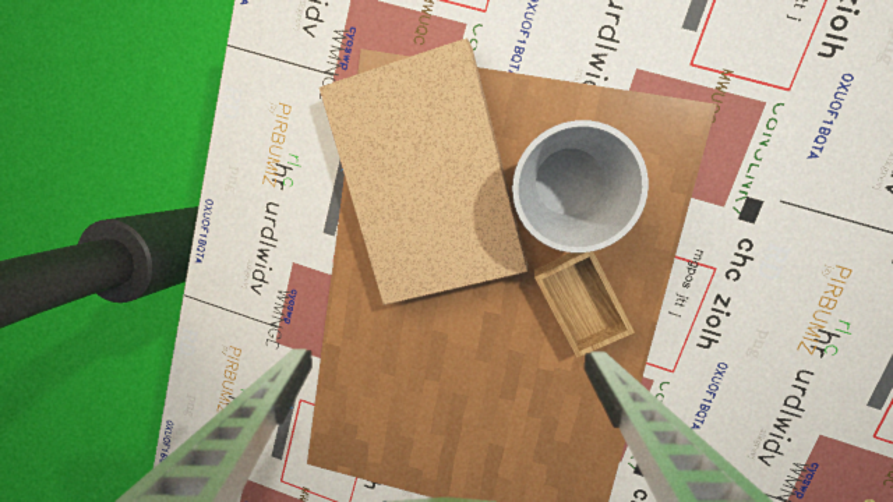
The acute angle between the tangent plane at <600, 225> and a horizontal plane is 83 degrees.
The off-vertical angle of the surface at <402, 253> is 90 degrees.
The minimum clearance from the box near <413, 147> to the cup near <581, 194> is 16 mm.
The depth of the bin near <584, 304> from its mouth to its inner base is 27 mm.
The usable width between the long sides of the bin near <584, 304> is 46 mm.
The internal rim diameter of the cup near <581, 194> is 86 mm.
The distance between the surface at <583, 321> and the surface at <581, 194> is 119 mm.
